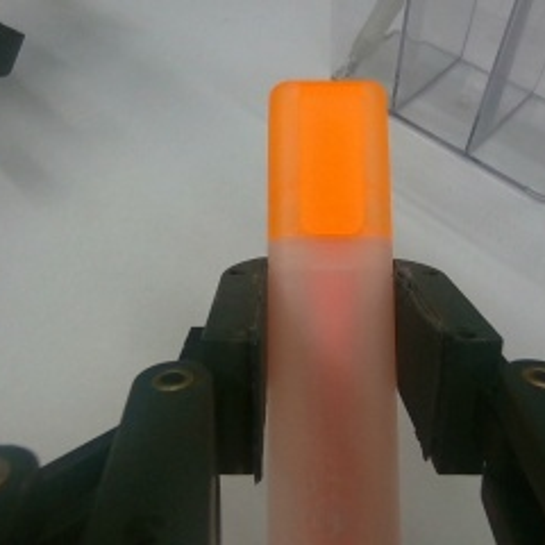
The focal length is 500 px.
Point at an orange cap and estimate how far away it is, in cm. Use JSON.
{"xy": [330, 198], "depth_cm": 9.3}
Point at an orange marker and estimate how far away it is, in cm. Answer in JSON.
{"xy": [330, 425], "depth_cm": 8.5}
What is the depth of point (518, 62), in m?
0.173
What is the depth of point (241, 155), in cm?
23.0
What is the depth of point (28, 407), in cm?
17.0
